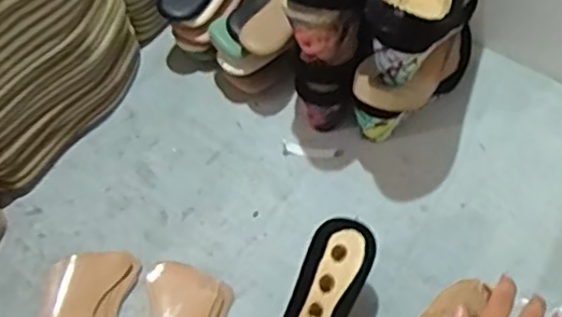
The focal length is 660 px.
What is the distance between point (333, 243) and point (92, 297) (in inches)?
9.83

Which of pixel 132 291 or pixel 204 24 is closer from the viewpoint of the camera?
pixel 132 291

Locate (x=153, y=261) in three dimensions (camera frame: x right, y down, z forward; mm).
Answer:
(-132, 108, 705)

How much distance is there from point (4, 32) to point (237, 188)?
287mm

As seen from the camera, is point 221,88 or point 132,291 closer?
point 132,291

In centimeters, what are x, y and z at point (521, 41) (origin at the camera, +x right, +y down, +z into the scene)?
(31.1, -15.1, 82.2)

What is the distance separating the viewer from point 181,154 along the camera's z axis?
30.98 inches

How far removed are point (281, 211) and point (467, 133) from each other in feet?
0.812

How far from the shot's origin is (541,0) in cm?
77.4

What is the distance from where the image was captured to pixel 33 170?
2.475 ft

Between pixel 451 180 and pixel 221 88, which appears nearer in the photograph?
pixel 451 180

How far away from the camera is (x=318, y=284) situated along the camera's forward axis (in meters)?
0.617

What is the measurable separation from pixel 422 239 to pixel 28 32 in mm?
455

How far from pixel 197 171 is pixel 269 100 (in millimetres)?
132

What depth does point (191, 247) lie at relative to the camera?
0.714 m

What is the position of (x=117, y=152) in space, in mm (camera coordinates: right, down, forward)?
(-189, -7, 789)

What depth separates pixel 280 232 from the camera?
728mm

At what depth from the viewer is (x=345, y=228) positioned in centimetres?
62.4

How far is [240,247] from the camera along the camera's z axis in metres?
0.717

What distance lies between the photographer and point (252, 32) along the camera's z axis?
755 millimetres

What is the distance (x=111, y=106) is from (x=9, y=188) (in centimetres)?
14.9
